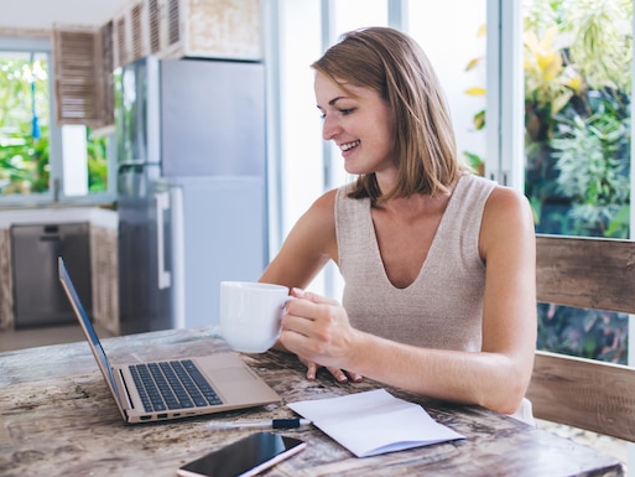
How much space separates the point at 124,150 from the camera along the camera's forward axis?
423 cm

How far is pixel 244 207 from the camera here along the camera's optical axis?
12.7 feet

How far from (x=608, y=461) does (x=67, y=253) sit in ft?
17.1

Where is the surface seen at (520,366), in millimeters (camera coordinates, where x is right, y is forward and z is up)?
(306, 1140, -192)

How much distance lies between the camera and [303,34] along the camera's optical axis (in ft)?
13.1

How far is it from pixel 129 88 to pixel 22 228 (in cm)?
188

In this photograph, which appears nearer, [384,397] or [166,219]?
[384,397]

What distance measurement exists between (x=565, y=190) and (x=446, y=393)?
1.65 meters

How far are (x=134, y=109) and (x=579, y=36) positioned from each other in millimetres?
2398

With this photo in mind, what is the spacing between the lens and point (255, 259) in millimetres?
3910

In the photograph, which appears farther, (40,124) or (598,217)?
(40,124)

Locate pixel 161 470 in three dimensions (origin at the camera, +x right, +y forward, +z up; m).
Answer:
(-0.17, 0.80, -0.25)

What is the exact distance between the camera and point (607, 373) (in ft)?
4.05

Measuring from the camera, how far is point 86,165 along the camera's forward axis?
240 inches

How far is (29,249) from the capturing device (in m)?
5.41

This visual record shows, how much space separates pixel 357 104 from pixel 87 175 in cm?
507

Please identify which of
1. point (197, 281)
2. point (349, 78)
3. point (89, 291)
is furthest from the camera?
point (89, 291)

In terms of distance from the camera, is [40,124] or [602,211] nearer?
[602,211]

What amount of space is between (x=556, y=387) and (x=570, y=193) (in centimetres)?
132

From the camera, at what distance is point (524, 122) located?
2.60m

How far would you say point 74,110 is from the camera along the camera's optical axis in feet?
18.3

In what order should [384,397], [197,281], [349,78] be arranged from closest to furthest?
[384,397] → [349,78] → [197,281]

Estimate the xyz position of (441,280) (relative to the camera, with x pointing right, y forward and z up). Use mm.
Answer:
(224, 1367, -76)
